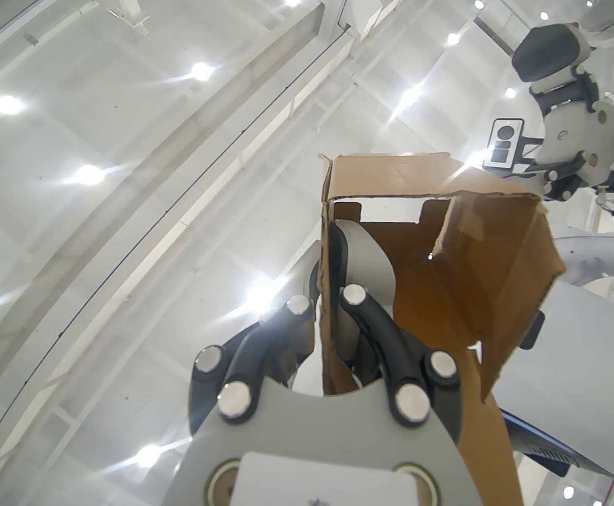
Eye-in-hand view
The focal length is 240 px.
> Judging from the image, how far is the carton at pixel (469, 285) from the spot at (369, 92) (metres)?
~5.20 meters
> depth of the carton at pixel (469, 285)
In metres, please.
~0.15 meters
> Is the camera closer to the spot at (369, 92) than to the spot at (83, 234)? Write 1 for yes and 0 for no.
0
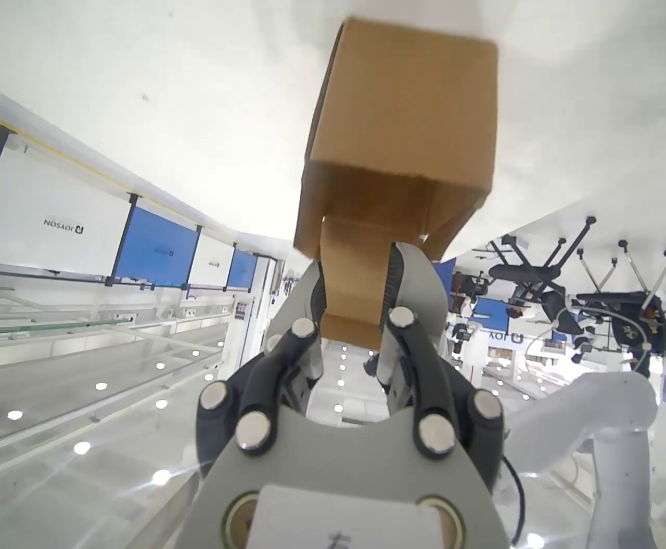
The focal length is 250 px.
> Judging from the image, how far is the carton at pixel (406, 130) from the spot at (272, 140) (metres)?
~0.19 meters
> depth of the carton at pixel (406, 130)
In metres, please.
~0.11 meters
> Is the camera closer to the spot at (273, 108) than to the spot at (110, 451)? Write 1 for yes and 0 for no.
1
